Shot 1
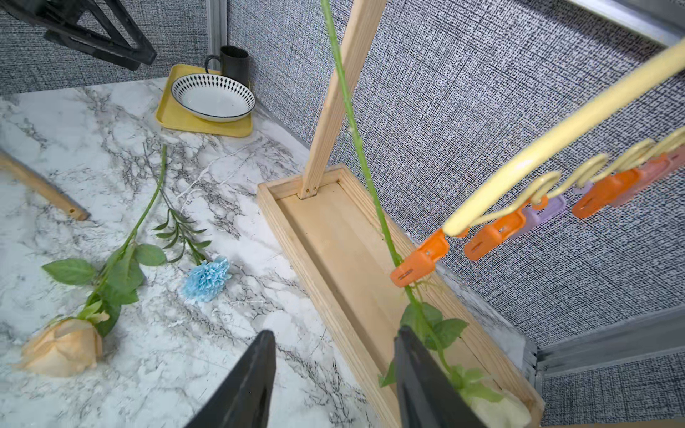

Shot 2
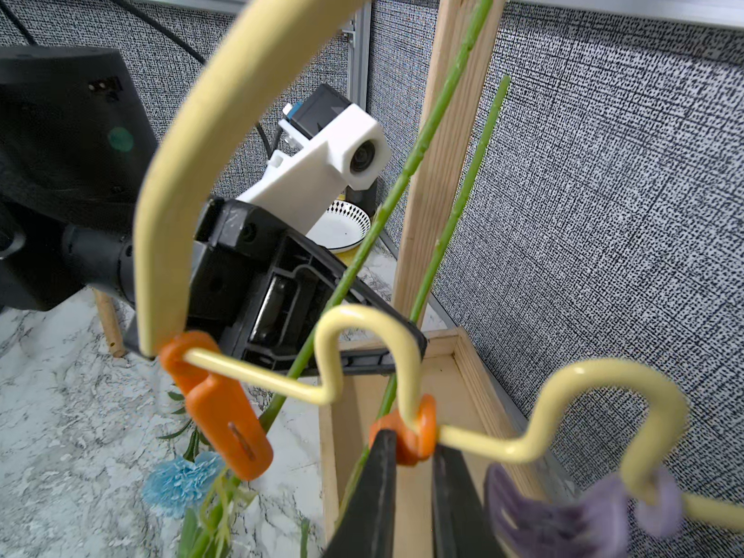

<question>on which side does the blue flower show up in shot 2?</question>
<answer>Left</answer>
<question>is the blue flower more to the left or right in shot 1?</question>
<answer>Left</answer>
